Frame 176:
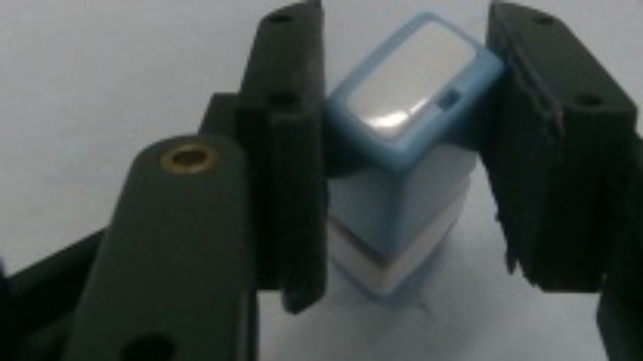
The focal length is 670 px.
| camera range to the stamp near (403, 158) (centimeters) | 9.3 |
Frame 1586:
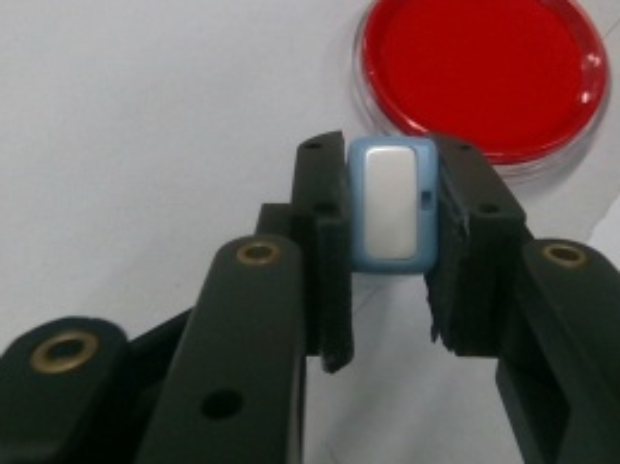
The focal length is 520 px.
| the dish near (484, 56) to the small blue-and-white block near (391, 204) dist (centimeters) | 8.3 |
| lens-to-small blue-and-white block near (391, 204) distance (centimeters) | 10.2 |
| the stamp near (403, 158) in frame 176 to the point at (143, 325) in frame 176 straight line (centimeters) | 4.7 |
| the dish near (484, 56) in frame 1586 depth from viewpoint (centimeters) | 15.7 |
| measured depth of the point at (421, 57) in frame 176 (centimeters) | 10.0 |
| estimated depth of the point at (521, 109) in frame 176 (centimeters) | 9.4 |
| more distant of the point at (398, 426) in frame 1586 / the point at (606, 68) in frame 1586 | point at (606, 68) in frame 1586 |
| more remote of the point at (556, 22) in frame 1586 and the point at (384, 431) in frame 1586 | point at (556, 22) in frame 1586 |
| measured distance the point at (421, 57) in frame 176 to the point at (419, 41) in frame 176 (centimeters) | 0.3 |
